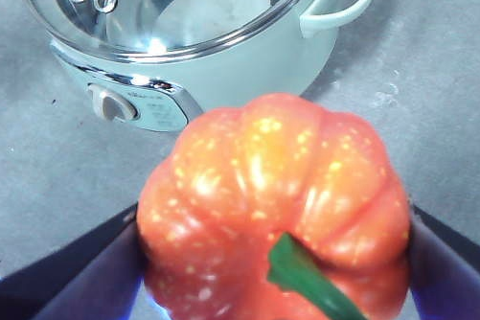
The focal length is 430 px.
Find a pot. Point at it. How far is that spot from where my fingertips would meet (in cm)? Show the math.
Where the fingertips would meet: at (274, 212), depth ≈ 13.4 cm
Pot: at (192, 14), depth ≈ 45.1 cm
Forward = object depth − fingertip depth = 45.1 − 13.4 = 31.7 cm
Right of the fingertips ≈ -8.6 cm
Down from the fingertips ≈ -14.5 cm
Distance = √(forward² + right² + down²) = √(31.7² + (-8.6)² + (-14.5)²) = 35.9 cm
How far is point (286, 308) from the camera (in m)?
0.093
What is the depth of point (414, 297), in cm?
10.6
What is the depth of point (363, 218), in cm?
9.9
